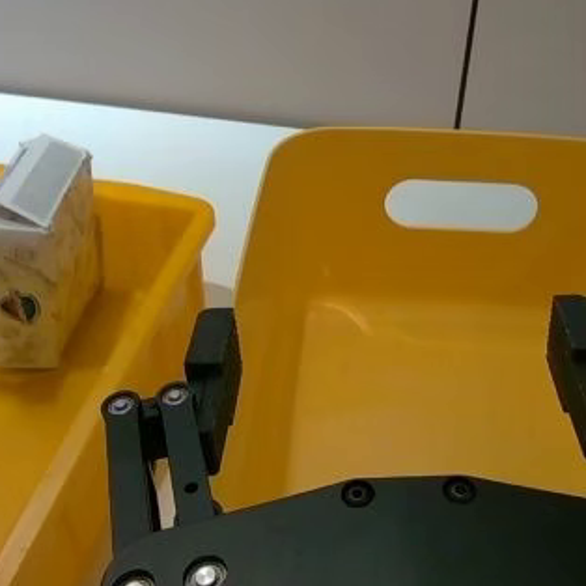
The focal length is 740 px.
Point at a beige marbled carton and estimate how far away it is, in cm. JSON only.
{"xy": [41, 252], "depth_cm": 31.3}
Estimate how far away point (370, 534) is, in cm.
11.5
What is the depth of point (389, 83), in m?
0.495
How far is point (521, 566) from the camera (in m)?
0.108
